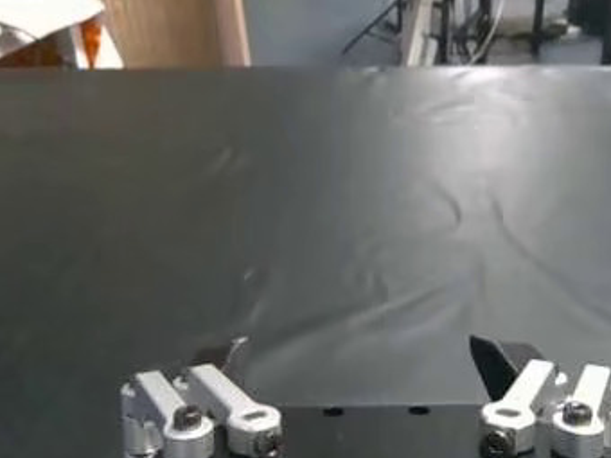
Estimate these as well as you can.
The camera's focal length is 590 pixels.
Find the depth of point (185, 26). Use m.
Somewhere near 2.107 m.
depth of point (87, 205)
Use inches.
Looks like 17.6 in.
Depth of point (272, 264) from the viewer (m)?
It's 0.367 m away.
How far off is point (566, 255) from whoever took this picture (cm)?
Its depth is about 35.0 cm.
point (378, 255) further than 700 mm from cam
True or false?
False.
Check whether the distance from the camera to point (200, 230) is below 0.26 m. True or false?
False.
